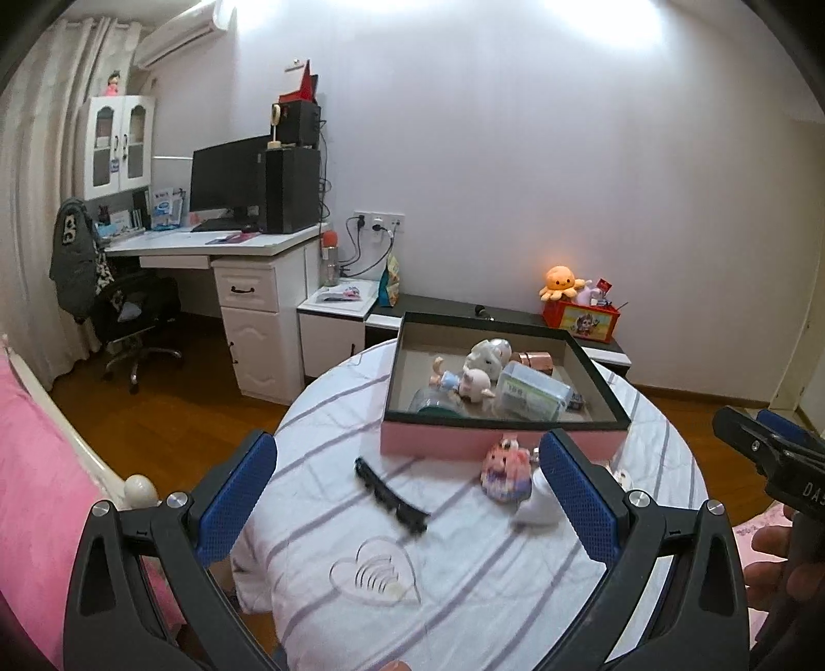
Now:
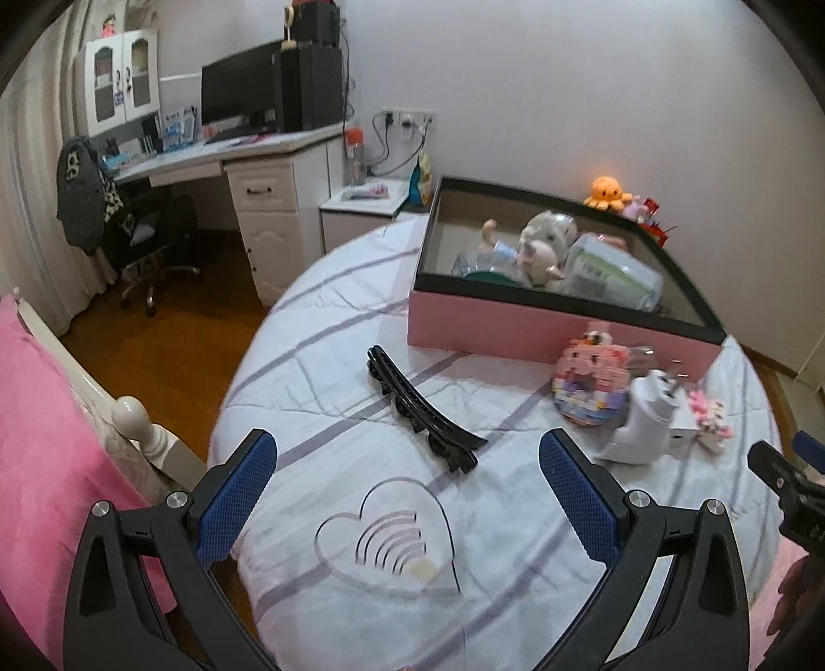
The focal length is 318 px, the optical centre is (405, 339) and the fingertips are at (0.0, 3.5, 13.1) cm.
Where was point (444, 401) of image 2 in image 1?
[406, 491]
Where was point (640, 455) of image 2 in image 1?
[544, 519]
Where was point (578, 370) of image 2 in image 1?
[495, 468]
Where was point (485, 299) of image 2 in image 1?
[433, 425]
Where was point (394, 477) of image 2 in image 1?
[375, 537]
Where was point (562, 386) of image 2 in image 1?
[486, 477]
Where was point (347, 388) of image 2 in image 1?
[342, 484]
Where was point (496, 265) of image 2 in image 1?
[441, 399]
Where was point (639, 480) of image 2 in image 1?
[549, 534]
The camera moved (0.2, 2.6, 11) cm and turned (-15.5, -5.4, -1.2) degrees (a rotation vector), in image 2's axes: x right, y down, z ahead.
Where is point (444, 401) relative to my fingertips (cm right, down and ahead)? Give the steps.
Match in image 1: (406, 491)
Lens distortion: too large to triangulate
Depth: about 18.8 cm
Right of the camera = (x - centre x) * depth / focal length = (444 - 405) * 18.8 / 318 = 2.3 cm
Down from the camera = (y - centre y) * depth / focal length = (401 - 339) * 18.8 / 318 = 3.7 cm
From the fingertips = (right, down, depth) - fingertips = (2.3, 3.7, 18.8) - (0.0, 3.5, 13.1) = (2.3, 0.2, 5.7) cm
Would closing now pinch that exact spot? no
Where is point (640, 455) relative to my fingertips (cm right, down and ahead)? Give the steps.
Match in image 1: (544, 519)
Lens distortion: too large to triangulate
Depth: about 14.2 cm
Right of the camera: about 14.0 cm
Down from the camera: about 6.9 cm
From the fingertips = (right, down, depth) - fingertips = (14.0, 6.9, 14.2) - (0.0, 3.5, 13.1) = (14.0, 3.4, 1.1) cm
Would closing now pinch that exact spot? no
